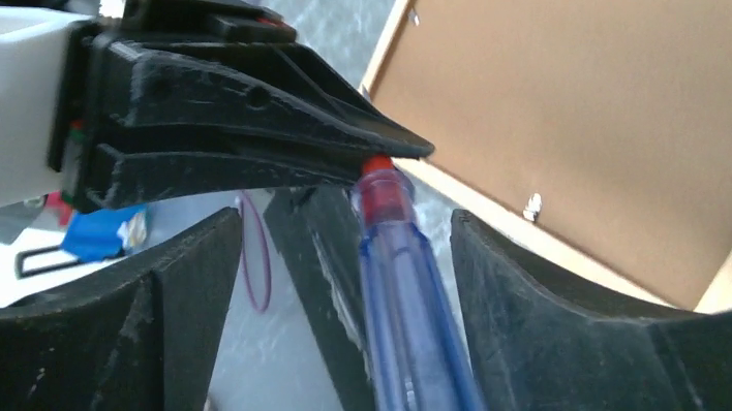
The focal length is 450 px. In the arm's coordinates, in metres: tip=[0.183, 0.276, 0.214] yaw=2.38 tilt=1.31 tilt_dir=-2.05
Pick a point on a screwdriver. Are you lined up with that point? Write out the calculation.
Screwdriver: at (425, 344)
Where the gripper would land if lowered vertically: (361, 220)
Error right in the image ≈ 0.034 m
Error up in the image ≈ -0.038 m
Image right, in the arm's axes = (cos(yaw), sin(yaw)) = (cos(2.38), sin(2.38)) = (-0.724, 0.690)
Image up, in the arm's axes = (-sin(yaw), cos(yaw)) = (-0.690, -0.724)
Move = error right · image right + error up · image up = 0.034 · (-0.724, 0.690) + (-0.038) · (-0.690, -0.724) = (0.002, 0.051) m
New position = tip + move = (0.183, 0.276) + (0.002, 0.051) = (0.185, 0.327) m
Length of the move = √(0.002² + 0.051²) = 0.051 m
Lined up (within 0.02 m)? 0.051 ≥ 0.02, so no
